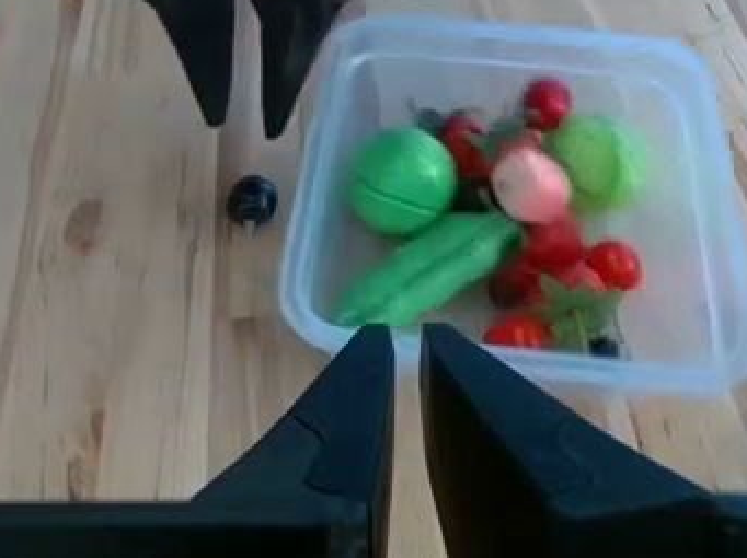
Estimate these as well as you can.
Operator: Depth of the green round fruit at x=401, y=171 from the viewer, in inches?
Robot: roughly 13.8 inches
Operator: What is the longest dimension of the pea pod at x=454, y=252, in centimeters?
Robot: roughly 9.7 centimeters
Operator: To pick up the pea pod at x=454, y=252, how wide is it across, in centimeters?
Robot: roughly 3.3 centimeters
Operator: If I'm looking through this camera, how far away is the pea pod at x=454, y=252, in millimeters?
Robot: roughly 338 millimeters
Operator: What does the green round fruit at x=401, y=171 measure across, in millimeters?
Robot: roughly 52 millimeters
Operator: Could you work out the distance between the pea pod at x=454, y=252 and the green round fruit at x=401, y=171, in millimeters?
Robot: roughly 48 millimeters
